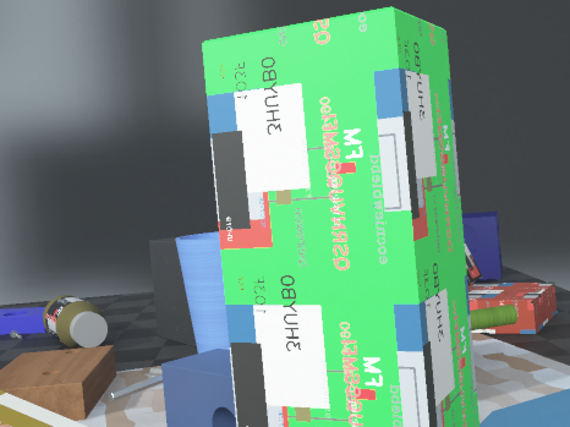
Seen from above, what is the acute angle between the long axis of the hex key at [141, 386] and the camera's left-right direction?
approx. 56 degrees
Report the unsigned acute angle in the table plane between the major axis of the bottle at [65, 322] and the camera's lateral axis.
approx. 62 degrees
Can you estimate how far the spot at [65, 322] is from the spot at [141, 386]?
approx. 0.18 metres
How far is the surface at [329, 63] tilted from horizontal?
approx. 90 degrees
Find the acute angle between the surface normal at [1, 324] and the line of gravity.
approx. 90 degrees
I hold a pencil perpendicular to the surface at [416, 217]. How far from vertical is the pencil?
approx. 89 degrees
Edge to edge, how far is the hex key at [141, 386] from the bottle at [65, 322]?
approx. 0.12 metres
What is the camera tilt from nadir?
approx. 87 degrees
